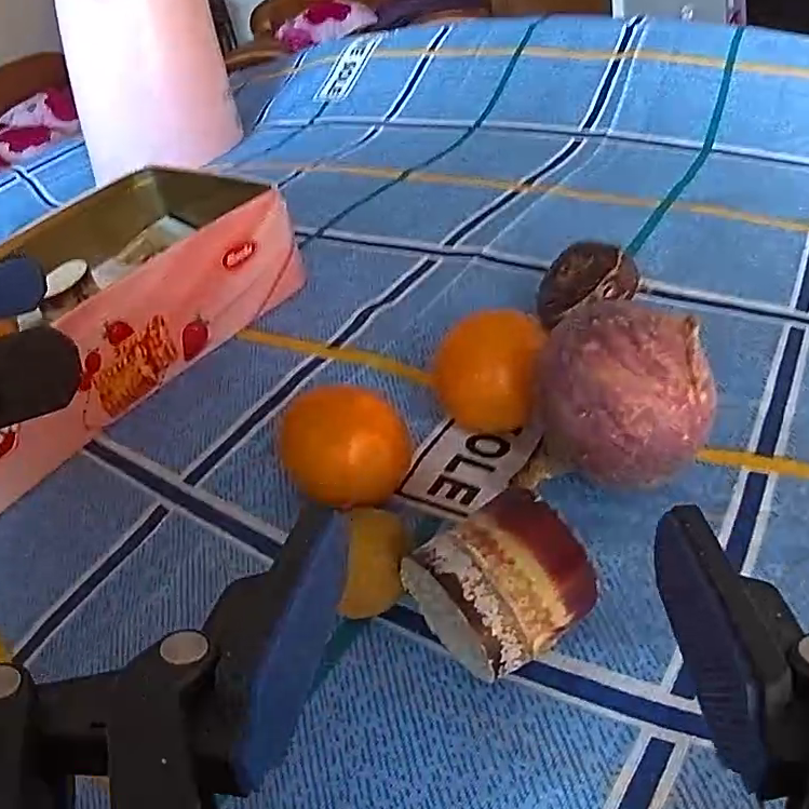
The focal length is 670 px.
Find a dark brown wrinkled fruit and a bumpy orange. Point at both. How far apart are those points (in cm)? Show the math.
Dark brown wrinkled fruit: pixel (594, 268), depth ≈ 22.4 cm
Bumpy orange: pixel (341, 439), depth ≈ 16.7 cm
Difference in the image plane ≈ 8.9 cm
Depth difference = 22.4 - 16.7 = 5.7 cm
Distance = √(difference in the image plane² + depth difference²) = √(8.9² + 5.7²) = 10.6 cm
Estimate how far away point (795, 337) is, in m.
0.22
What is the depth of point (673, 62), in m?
0.41
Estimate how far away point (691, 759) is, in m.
0.11
